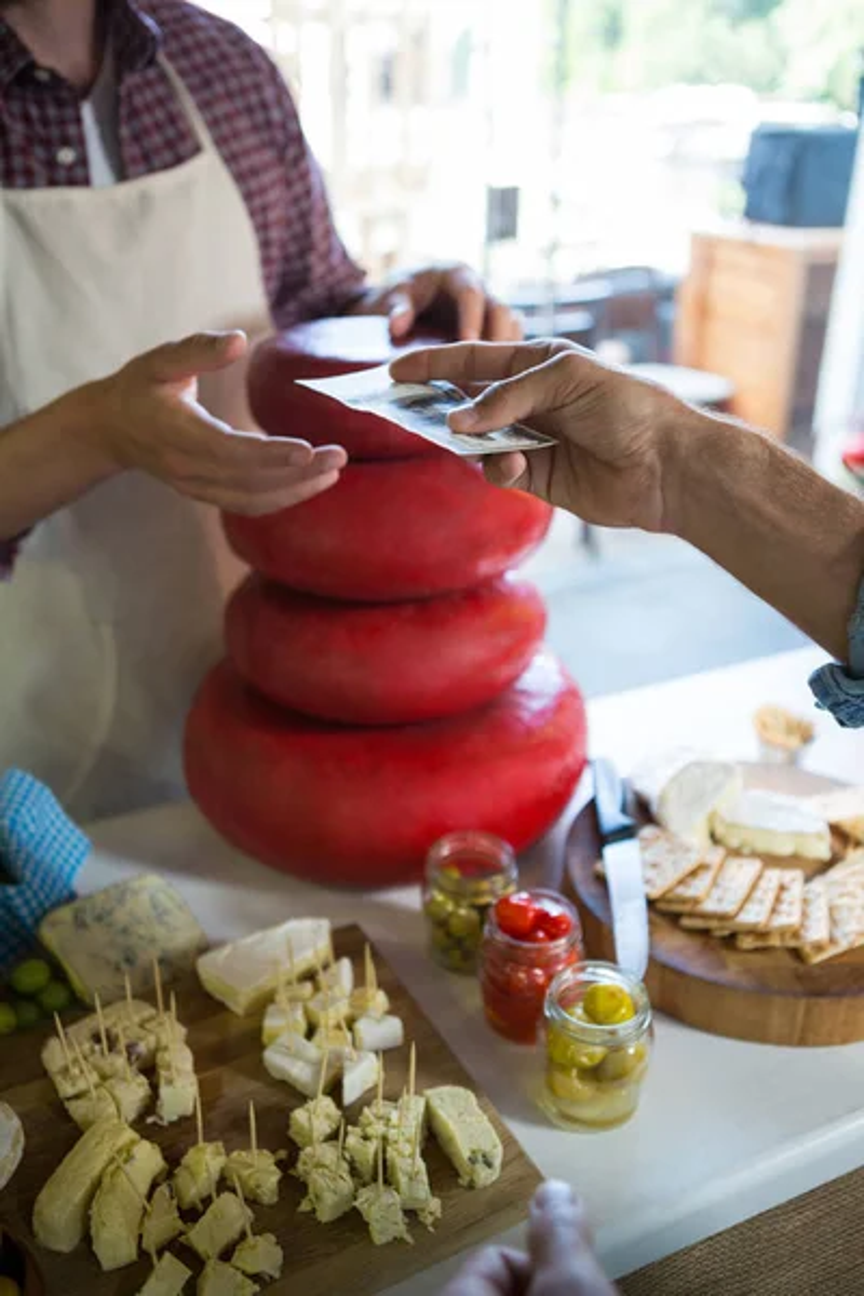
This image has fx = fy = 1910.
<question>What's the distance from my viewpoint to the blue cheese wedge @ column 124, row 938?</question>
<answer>approximately 44.2 inches</answer>
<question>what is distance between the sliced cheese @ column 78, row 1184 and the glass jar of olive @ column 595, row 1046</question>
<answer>approximately 10.9 inches</answer>
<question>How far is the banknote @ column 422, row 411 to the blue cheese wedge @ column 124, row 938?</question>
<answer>approximately 14.1 inches</answer>
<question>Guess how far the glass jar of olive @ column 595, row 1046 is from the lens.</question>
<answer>approximately 39.8 inches</answer>
